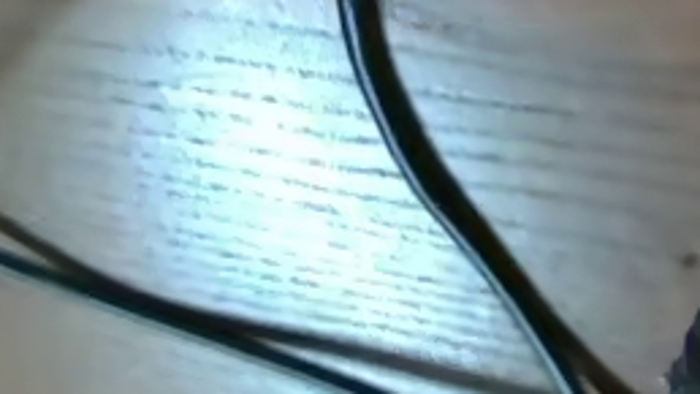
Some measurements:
Give the depth of the surface at [400, 129] relative to the camera. (Unit: mm)

It's about 152 mm away.

Quick check: how far is the surface at [660, 112] from the surface at [23, 341] in mm?

About 139 mm.

the surface at [340, 373] or the surface at [354, 63] nearer to camera

The surface at [354, 63] is closer.

Which is farther from the spot the photo was taken from, the surface at [23, 341] or the surface at [535, 283]?

The surface at [23, 341] is deeper.

Estimate the camera's range to the surface at [660, 112]. (Unit: mm)

Around 144 mm.

Depth of the surface at [603, 321] from the viewer in mm?

Estimated at 169 mm.

